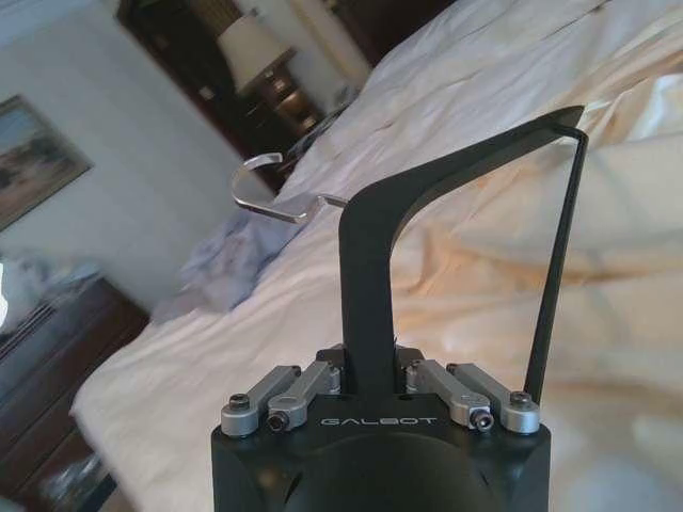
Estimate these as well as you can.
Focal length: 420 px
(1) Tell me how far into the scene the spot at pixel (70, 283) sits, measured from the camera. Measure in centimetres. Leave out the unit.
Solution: 242.0
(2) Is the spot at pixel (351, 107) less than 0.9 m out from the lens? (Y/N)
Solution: N
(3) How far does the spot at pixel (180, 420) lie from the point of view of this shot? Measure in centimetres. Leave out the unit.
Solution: 59.8
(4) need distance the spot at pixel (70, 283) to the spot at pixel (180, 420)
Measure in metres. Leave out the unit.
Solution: 2.270
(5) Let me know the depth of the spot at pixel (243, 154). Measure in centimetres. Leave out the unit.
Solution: 363.2
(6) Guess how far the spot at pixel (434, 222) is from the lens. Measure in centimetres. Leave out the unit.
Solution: 55.0
